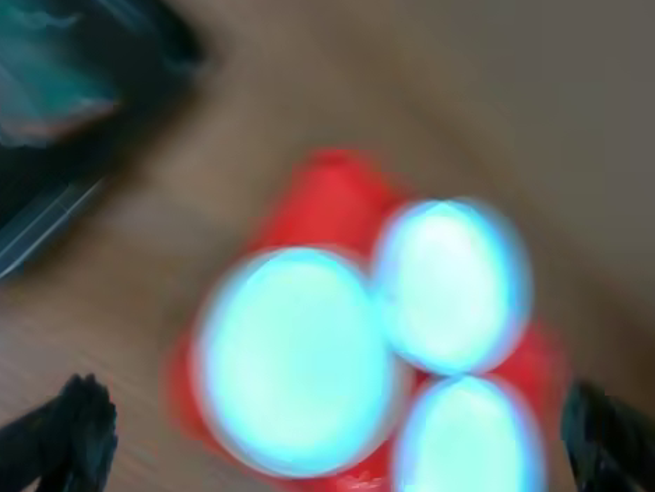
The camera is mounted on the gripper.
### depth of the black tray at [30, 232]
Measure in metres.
Looks like 0.292 m.

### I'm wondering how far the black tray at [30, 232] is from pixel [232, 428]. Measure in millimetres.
Looks like 194 mm.

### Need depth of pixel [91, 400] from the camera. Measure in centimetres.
I'd estimate 8.9 cm.

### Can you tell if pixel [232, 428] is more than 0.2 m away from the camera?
Yes.

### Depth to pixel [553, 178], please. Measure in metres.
Somewhere near 0.659 m.

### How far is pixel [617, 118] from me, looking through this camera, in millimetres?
It's 554 mm away.

